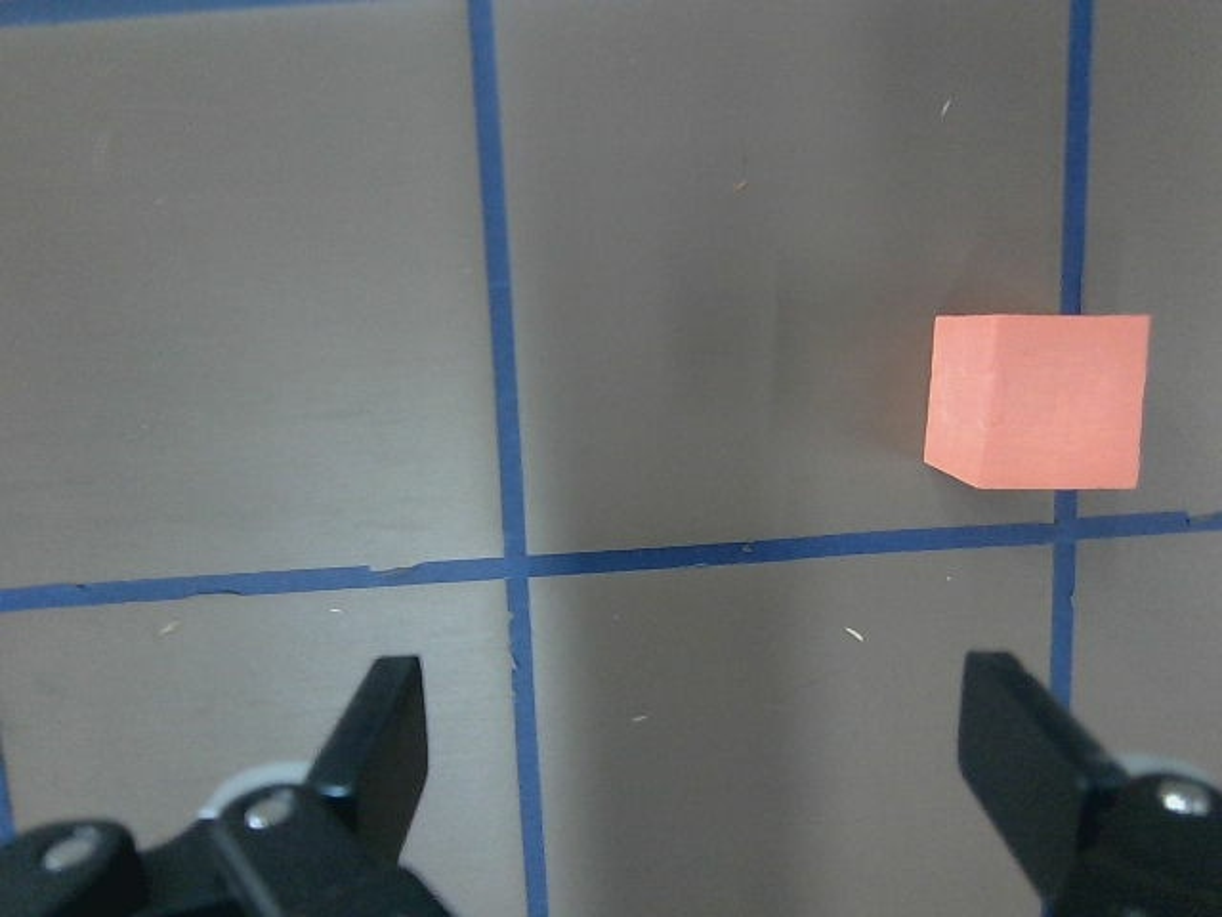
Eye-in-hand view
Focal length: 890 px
Query: How wide is the orange block where the fingers would close on it (millimetres)?
Result: 77
Query: Find the distance between the orange block and the camera. Measure in millimetres.
Result: 313
